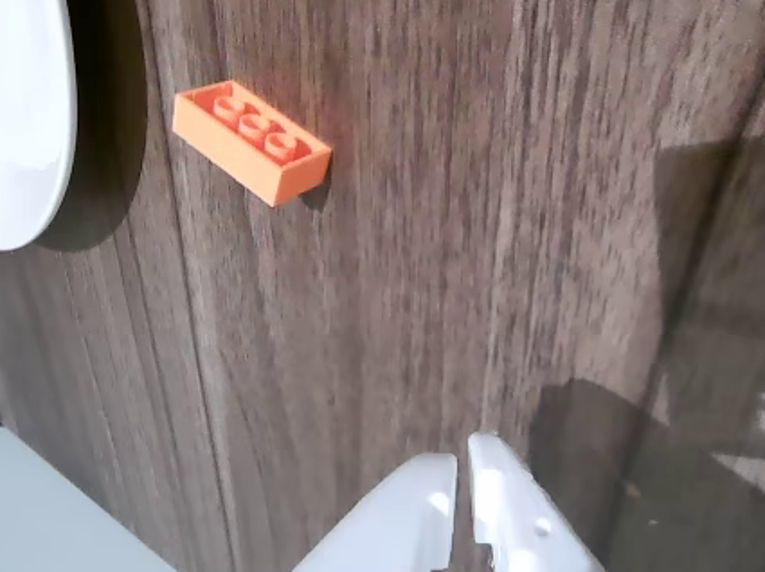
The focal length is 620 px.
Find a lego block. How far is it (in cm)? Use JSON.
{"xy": [225, 119], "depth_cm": 15.1}
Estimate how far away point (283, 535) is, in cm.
23.5
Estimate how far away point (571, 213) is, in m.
0.120
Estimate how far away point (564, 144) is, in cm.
11.5
